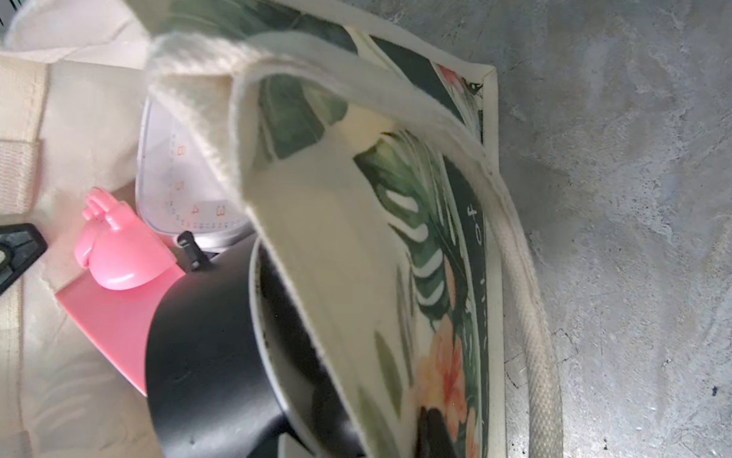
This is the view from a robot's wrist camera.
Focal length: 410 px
Q: What depth would a depth sensor at the camera report for the spot at <180, 363>? (in cm) Round it.
A: Approximately 13 cm
Q: Which sits closer to the camera, the spot at <62, 236> or the spot at <597, 318>, in this frame?
A: The spot at <62, 236>
Q: Let me know the depth of the spot at <583, 366>. (in cm) Round it.
A: Approximately 28 cm
Q: Give the 3D distance separating the spot at <480, 78> and the spot at <560, 266>. (in cm) Round it.
A: Approximately 14 cm
Q: Find the distance between the spot at <638, 283> and the camera. (in cm) Round it.
A: Approximately 26 cm
Q: From where this photo was taken, how far away is the spot at <560, 266>? (in cm) Round it.
A: Approximately 28 cm
Q: What's the distance between the spot at <597, 318> and the spot at <62, 236>? (in cm) Round it.
A: Approximately 32 cm
Q: So how far away from us is the spot at <480, 78> in this picture? (in cm) Round it.
A: Approximately 30 cm
